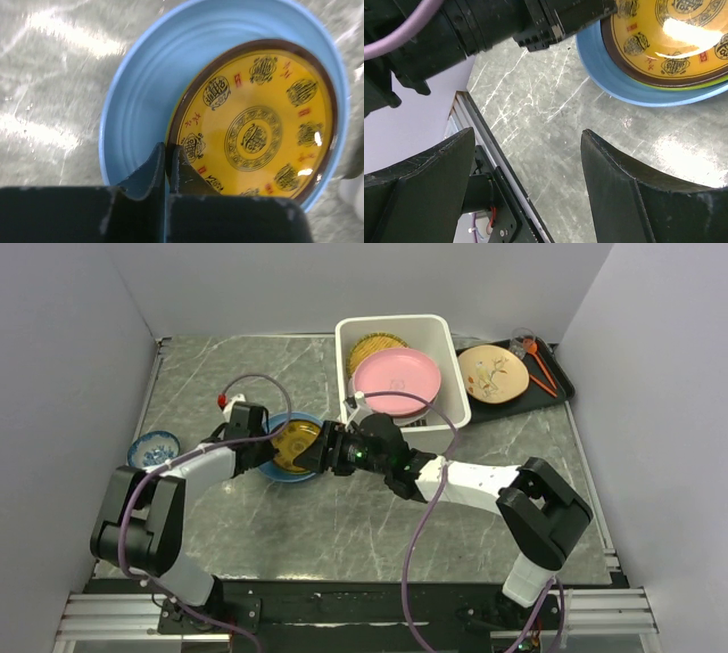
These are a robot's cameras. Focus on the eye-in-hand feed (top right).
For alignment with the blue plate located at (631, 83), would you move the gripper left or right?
Right
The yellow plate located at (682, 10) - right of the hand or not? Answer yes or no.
Yes
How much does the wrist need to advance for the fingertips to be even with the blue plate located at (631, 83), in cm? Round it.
About 9 cm
